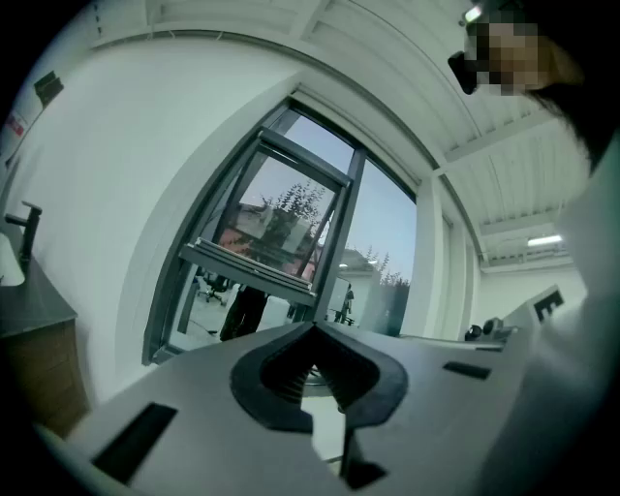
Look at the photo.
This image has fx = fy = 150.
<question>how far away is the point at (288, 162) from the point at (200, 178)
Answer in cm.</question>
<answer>57.1 centimetres</answer>
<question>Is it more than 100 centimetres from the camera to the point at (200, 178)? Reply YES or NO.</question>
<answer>NO</answer>
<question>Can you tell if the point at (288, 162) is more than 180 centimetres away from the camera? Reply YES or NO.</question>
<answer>NO</answer>
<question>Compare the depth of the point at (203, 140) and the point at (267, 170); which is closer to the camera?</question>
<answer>The point at (203, 140)</answer>
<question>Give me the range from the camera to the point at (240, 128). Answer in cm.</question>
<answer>61.3 centimetres</answer>
